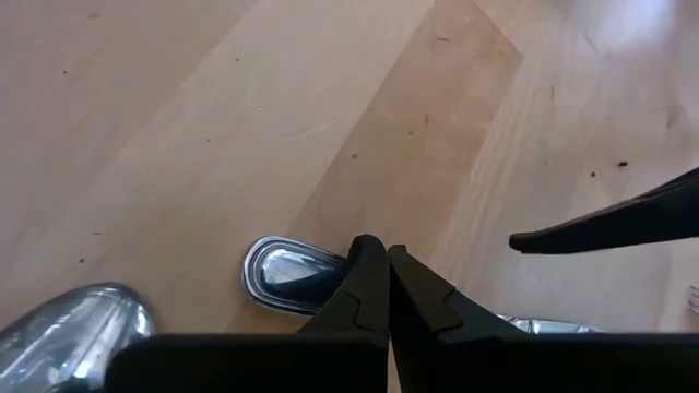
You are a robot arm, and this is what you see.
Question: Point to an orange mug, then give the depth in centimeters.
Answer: No orange mug in view.

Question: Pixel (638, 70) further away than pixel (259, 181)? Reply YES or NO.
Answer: YES.

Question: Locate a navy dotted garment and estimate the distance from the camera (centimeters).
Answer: Can't see any navy dotted garment.

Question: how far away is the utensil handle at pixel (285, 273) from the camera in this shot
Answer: Approximately 8.9 cm.

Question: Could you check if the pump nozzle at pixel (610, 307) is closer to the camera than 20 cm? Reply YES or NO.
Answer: Pump nozzle not visible.

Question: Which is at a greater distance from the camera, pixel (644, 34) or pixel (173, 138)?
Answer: Pixel (644, 34).

